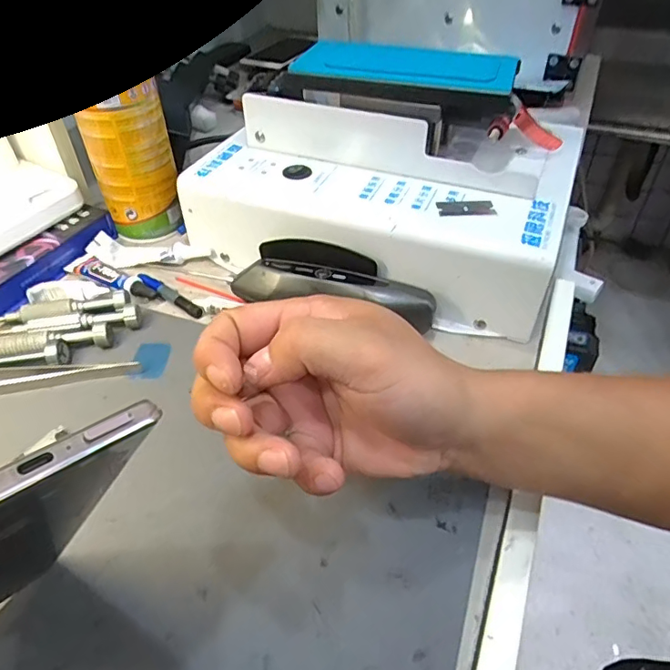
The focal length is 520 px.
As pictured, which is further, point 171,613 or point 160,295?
point 160,295

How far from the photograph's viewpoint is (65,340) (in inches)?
13.59

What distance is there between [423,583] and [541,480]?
7.3 centimetres

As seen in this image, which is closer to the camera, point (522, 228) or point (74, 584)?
point (74, 584)

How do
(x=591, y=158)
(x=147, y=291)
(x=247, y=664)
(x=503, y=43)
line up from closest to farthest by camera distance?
(x=247, y=664) < (x=147, y=291) < (x=503, y=43) < (x=591, y=158)

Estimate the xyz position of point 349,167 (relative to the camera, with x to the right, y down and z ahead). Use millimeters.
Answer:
(11, -130, 405)

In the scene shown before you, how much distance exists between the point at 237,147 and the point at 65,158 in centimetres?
15.4

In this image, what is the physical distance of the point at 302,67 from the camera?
38.5cm

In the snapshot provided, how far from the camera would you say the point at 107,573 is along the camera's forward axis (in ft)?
0.806

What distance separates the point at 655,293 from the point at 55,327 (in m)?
1.973

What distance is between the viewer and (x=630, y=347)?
1464 millimetres

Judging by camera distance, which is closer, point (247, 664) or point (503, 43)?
point (247, 664)

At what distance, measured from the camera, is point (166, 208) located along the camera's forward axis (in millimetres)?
448

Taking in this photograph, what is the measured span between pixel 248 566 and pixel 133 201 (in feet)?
1.036

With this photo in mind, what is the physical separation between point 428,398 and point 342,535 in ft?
0.348

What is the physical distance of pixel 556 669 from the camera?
0.937 metres

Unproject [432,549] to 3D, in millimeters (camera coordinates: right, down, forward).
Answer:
(48, 105, 254)

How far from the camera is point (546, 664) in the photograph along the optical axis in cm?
94.4

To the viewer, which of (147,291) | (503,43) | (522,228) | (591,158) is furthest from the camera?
(591,158)

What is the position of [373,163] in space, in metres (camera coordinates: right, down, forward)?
(0.030, -0.133, 0.404)

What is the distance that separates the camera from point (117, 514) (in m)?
0.267

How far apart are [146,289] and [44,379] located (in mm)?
99

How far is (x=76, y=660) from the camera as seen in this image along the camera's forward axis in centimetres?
22.1
